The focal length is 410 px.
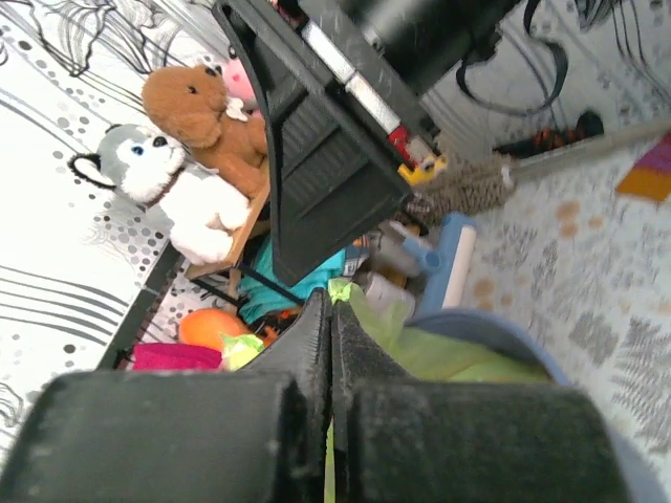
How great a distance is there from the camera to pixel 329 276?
2.117ft

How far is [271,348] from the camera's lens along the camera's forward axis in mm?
93

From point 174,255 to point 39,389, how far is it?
0.968 ft

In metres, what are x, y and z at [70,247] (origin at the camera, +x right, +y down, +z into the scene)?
(-0.443, -0.017, 0.677)

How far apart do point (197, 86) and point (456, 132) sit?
0.545m

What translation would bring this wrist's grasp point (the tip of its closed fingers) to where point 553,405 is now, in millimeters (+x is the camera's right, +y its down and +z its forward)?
(20, -3, -116)

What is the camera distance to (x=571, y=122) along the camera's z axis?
75.6 cm

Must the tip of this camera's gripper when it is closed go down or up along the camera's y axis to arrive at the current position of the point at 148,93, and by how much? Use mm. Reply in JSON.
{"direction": "up", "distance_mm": 256}

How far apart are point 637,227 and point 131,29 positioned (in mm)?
924

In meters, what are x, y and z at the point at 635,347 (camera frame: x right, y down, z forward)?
(0.363, 0.108, 0.489)

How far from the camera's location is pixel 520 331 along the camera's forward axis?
12.72 inches

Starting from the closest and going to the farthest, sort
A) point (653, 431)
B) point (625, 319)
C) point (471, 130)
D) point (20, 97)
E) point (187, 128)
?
point (653, 431)
point (625, 319)
point (187, 128)
point (20, 97)
point (471, 130)

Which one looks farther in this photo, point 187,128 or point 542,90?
point 542,90

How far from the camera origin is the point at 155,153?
0.559 meters

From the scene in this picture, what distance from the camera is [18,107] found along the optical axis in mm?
652

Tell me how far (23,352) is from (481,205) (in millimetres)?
817

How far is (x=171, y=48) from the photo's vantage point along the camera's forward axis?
0.816 metres

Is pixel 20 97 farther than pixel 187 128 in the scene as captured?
Yes

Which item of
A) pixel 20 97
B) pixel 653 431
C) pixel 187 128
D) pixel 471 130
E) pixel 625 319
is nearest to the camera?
pixel 653 431

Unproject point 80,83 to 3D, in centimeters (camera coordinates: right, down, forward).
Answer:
(-44.9, -30.7, 71.0)

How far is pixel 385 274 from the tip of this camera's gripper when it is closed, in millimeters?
649

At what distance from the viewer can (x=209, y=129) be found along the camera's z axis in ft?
1.971

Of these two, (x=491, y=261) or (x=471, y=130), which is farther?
(x=471, y=130)

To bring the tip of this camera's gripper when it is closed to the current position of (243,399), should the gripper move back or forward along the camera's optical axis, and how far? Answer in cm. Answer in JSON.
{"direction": "back", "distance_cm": 11.6}

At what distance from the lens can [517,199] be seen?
2.465ft

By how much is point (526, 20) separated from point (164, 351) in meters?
0.760

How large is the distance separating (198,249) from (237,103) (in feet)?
0.824
